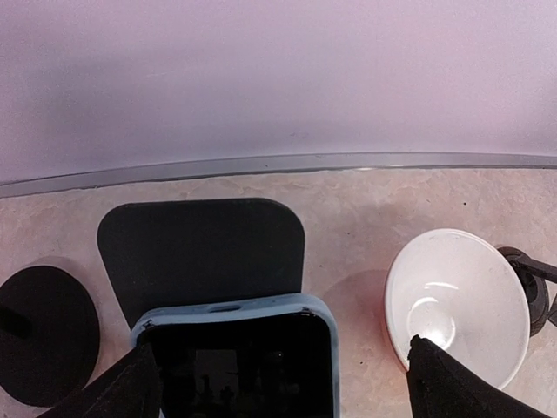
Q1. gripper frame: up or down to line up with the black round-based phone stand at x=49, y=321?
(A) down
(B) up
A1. A

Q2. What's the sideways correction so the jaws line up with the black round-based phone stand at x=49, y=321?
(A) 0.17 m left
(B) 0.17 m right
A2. A

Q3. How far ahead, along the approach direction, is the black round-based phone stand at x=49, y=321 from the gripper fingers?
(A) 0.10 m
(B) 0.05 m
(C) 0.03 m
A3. B

